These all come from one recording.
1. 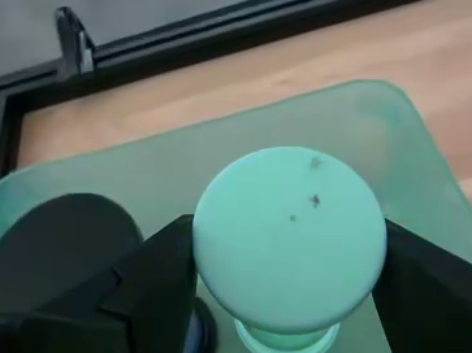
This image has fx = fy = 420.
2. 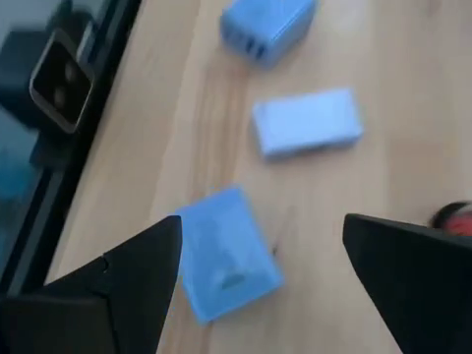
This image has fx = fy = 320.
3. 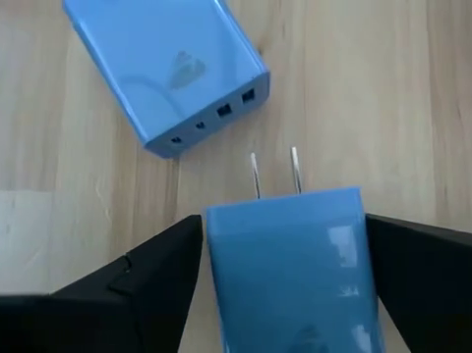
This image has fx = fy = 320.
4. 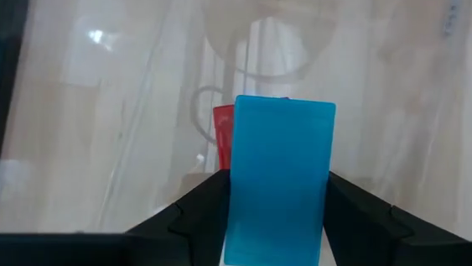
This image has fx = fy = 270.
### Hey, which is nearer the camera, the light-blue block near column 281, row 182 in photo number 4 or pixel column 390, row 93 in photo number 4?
the light-blue block near column 281, row 182 in photo number 4

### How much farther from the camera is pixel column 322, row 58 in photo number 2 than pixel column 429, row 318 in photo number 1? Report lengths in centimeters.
15.9 cm

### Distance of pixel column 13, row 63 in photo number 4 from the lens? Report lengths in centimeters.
15.6 cm

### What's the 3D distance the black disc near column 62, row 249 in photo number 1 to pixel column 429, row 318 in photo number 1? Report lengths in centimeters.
9.4 cm

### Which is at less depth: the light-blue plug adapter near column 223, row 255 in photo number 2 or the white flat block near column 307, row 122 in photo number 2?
the light-blue plug adapter

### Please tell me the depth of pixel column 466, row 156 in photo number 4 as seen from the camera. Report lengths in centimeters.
12.0 cm

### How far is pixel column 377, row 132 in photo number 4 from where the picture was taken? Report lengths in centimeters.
12.7 cm

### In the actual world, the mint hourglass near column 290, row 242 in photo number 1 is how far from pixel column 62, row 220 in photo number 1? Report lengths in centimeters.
7.0 cm

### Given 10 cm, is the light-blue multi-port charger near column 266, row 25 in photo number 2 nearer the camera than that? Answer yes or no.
no

